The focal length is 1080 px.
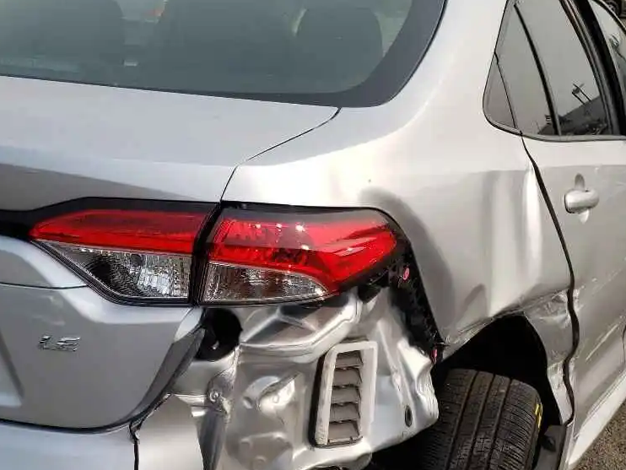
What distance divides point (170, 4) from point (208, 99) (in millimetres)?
693

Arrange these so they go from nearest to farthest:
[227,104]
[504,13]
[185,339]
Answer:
[185,339] → [227,104] → [504,13]

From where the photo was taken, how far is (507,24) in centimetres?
284

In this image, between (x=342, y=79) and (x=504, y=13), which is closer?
(x=342, y=79)

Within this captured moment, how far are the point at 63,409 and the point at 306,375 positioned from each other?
1.42ft

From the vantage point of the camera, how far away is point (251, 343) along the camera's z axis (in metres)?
1.84

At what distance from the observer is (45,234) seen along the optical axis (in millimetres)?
1786

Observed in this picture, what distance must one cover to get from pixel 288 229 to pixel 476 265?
1.96 feet

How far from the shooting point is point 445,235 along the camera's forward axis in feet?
7.12

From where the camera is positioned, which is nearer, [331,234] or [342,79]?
[331,234]

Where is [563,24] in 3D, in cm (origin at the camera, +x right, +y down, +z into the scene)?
(75, -64, 339)

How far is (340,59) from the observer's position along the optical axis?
8.00ft

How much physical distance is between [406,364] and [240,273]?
495 millimetres

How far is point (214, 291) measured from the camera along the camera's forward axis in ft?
5.86

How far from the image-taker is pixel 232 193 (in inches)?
70.3

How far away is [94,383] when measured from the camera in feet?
5.79

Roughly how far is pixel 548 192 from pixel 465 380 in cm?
50

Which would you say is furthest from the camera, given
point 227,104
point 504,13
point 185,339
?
point 504,13

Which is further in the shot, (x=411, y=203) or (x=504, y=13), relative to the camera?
(x=504, y=13)

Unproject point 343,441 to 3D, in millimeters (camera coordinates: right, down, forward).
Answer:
(55, 380, 1994)

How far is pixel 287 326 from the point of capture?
187 centimetres

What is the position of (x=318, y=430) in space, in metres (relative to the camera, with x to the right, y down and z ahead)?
(0.01, 0.35, 1.96)

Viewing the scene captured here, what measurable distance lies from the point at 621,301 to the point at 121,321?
6.69 feet
